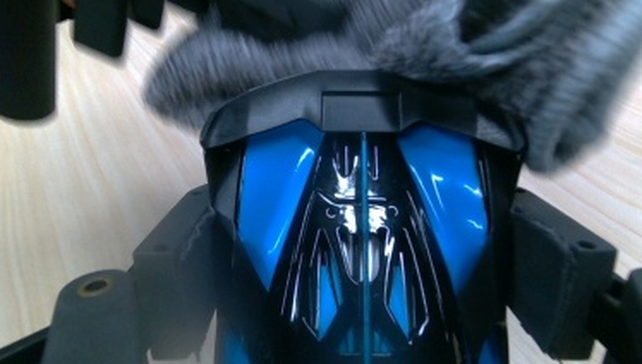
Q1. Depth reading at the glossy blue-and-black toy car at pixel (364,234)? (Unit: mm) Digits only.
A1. 77

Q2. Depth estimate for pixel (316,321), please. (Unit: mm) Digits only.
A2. 74

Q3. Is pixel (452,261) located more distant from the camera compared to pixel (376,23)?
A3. Nope.

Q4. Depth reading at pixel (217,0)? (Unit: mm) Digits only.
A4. 113

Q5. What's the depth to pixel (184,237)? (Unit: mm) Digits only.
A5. 68

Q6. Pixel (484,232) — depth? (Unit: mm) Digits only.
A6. 75

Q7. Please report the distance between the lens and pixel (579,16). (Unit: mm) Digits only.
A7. 82

